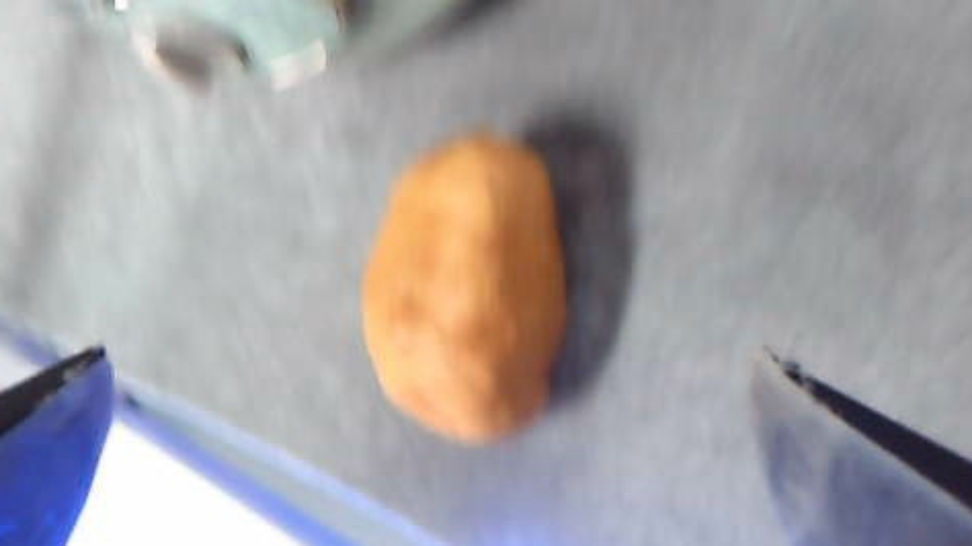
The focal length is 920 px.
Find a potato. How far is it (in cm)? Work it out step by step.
Location: (464, 288)
Edges: (464, 138), (464, 440)
Span in pixels = 440 - 138 = 302 px
Actual span: about 9.2 cm
Distance = focal length * actual span / span in pixels = 920 * 9.2 / 302 = 28.0 cm
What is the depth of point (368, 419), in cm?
35.1
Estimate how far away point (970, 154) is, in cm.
23.2
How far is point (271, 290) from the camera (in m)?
0.400
